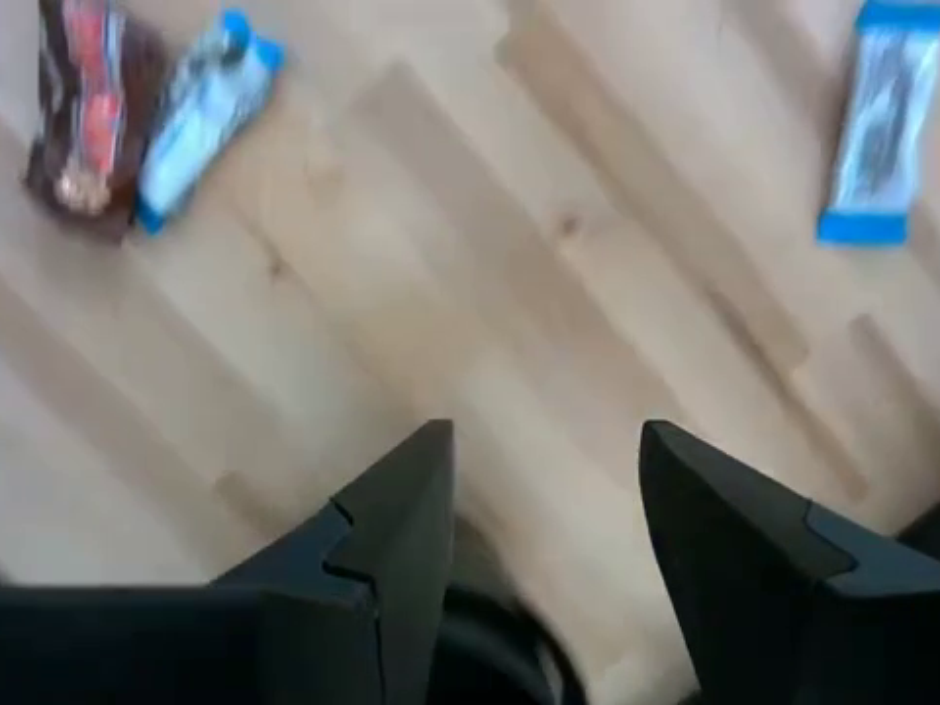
What translation, sideways and vertical only, points the jaws at the dark brown PayDay bar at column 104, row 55 in centimetres? A rough figure will do.
15 centimeters left, then 7 centimeters up
how far ahead along the gripper direction is the dark brown PayDay bar
Use centimetres. A rough figure will do.
14 centimeters
